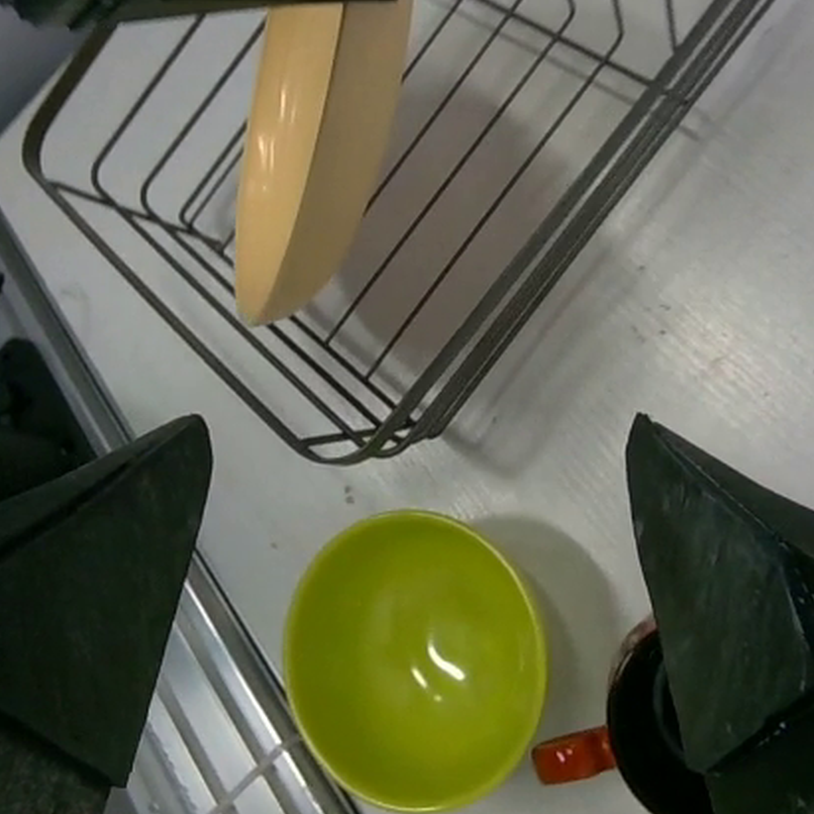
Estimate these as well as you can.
### If someone accidentally deleted half the image and the mug @ (638, 741) vanished, which half went, left or right?
Right.

### Would the mug @ (638, 741) be left of centre in a horizontally flipped copy of this image?
Yes.

